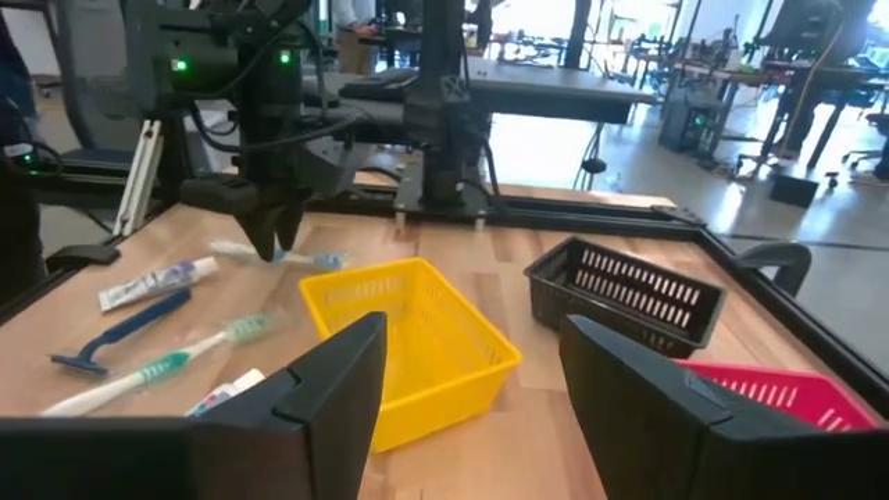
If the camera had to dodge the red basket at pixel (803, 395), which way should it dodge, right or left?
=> Left.
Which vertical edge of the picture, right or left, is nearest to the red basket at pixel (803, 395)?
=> Right.
